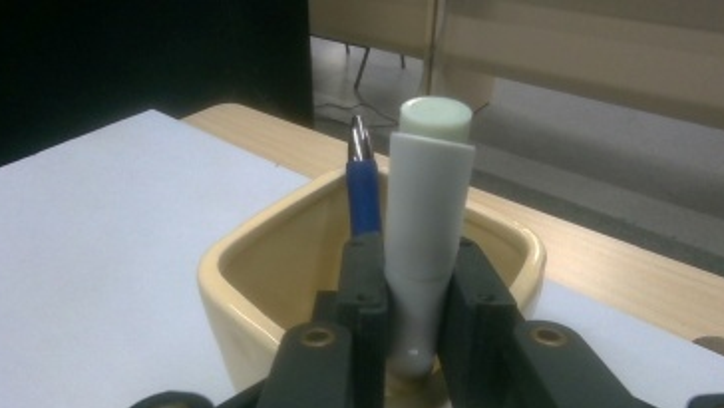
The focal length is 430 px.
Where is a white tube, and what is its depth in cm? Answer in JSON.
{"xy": [430, 168], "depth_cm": 7.1}
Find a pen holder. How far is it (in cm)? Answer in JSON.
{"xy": [267, 267], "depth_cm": 14.6}
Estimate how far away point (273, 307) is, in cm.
15.5
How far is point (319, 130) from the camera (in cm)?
185.4
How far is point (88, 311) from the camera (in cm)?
25.4
